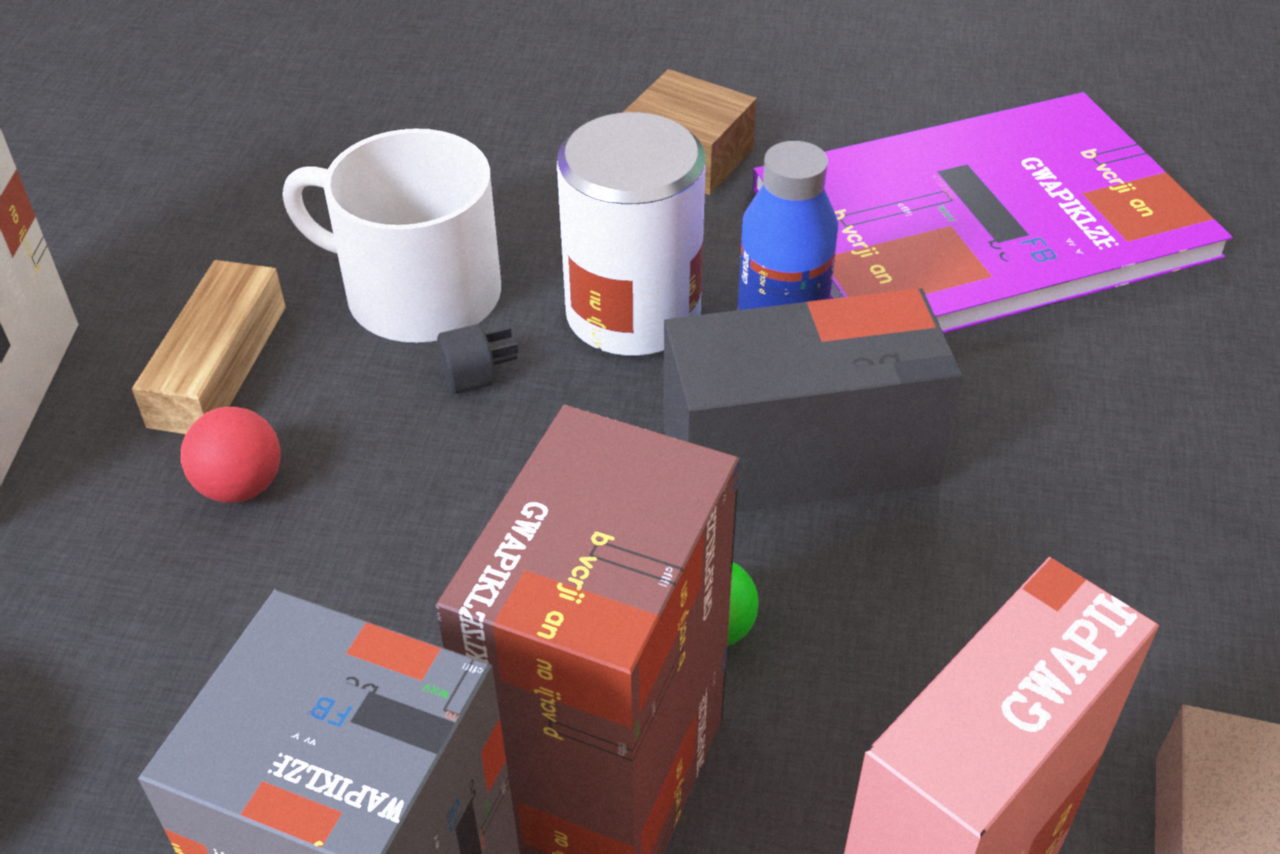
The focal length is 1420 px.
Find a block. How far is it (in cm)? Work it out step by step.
Position in the image: (210, 346)
Edges: (159, 429), (263, 267)
Apparent span = √((263 - 159)² + (429 - 267)²) = 193 px
Real span ≈ 10.6 cm
Depth = focal length · real span / apparent span = 1420 · 10.6 / 193 = 78.0 cm
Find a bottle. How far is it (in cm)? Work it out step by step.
Position in the image: (789, 231)
Edges: (743, 223), (837, 229)
Apparent span = √((837 - 743)² + (229 - 223)²) = 94 px
Real span ≈ 4.6 cm
Depth = focal length · real span / apparent span = 1420 · 4.6 / 94 = 69.5 cm
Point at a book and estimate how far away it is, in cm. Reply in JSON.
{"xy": [1009, 213], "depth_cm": 82.2}
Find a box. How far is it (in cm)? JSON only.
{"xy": [603, 630], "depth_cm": 43.8}
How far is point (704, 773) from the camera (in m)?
0.59
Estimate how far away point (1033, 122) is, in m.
0.88
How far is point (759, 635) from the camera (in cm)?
64.0
